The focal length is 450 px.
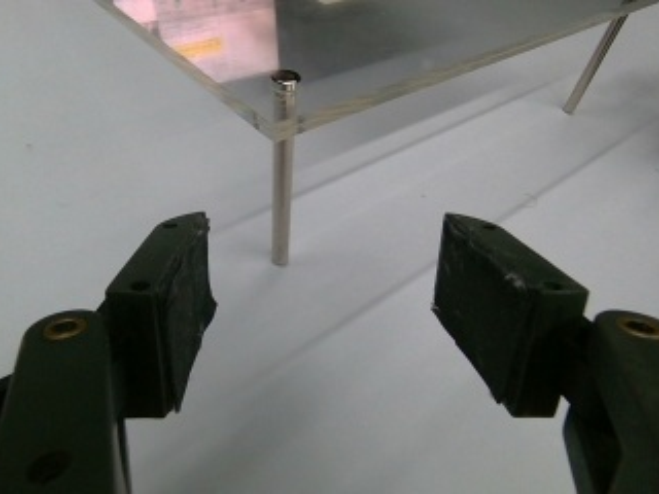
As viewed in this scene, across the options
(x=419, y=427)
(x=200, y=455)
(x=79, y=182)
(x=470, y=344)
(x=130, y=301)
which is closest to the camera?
(x=130, y=301)

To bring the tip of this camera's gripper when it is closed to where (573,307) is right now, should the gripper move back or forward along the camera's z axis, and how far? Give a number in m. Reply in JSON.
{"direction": "back", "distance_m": 0.035}

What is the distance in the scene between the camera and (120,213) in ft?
0.53

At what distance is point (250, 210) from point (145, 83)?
9.0 cm

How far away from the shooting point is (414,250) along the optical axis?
18.4 centimetres

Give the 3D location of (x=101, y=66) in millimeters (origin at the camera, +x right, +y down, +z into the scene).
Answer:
(-109, -86, 205)

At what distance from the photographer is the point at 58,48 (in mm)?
206

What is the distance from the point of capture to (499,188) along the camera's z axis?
8.64 inches

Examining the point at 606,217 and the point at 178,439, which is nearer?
the point at 178,439

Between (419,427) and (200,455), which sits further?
(419,427)

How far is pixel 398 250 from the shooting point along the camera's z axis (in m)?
0.18

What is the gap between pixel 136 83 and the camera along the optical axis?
0.20 m

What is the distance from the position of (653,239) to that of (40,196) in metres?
0.27

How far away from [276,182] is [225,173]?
5.4 centimetres

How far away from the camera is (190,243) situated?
84mm

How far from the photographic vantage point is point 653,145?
0.28m

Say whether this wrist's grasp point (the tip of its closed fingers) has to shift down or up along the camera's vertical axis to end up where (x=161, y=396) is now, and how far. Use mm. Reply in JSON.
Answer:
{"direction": "down", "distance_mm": 22}

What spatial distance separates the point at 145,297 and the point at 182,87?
172 millimetres

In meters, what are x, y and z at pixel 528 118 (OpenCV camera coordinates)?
(0.112, -0.073, 0.263)

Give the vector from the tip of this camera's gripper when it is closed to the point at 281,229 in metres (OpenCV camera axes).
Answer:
(-0.018, -0.008, 0.039)

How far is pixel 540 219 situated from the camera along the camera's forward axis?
0.21 meters

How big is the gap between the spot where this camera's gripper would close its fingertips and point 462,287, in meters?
0.03

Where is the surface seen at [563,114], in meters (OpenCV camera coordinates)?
(0.138, -0.079, 0.275)

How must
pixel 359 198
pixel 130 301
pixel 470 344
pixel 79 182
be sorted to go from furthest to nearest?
pixel 359 198
pixel 79 182
pixel 470 344
pixel 130 301

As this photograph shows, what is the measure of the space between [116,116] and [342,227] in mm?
110

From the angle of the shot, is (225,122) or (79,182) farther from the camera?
(225,122)

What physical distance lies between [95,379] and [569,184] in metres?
0.24
